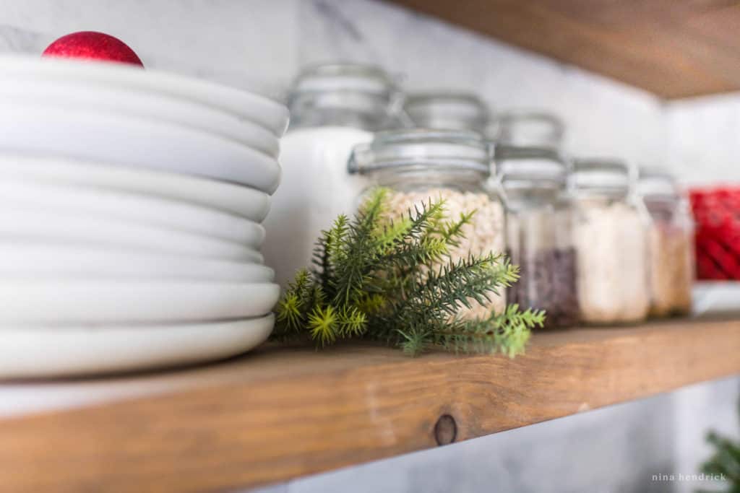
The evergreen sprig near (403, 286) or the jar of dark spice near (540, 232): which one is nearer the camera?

evergreen sprig

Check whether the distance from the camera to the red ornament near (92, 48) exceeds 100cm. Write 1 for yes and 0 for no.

0

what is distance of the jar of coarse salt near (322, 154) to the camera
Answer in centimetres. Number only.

80.1

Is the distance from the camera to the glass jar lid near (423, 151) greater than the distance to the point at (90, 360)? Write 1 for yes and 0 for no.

1

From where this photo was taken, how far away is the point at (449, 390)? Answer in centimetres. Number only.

63.7

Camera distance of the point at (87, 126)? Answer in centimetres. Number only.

57.3

